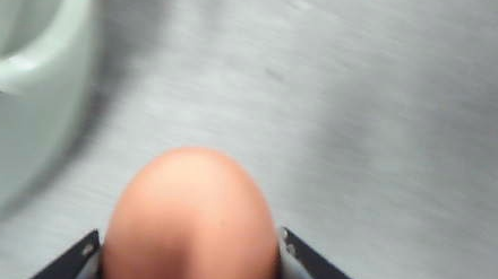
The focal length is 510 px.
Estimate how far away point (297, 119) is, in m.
0.30
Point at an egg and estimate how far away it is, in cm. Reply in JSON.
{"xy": [189, 256], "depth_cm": 10.5}
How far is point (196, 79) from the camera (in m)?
0.32
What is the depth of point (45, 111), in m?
0.26
